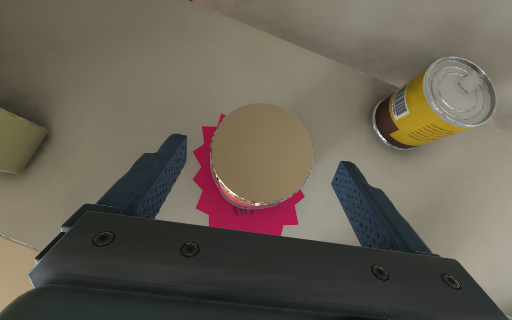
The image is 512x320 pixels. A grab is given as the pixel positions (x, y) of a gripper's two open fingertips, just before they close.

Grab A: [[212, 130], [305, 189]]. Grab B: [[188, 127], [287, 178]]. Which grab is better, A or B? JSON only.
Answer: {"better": "A", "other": "finger_hits_object"}

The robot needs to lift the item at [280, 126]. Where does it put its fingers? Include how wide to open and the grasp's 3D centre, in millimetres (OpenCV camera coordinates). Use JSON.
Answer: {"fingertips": [[208, 133], [308, 189]], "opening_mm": 90, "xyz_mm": [2, 1, 178]}

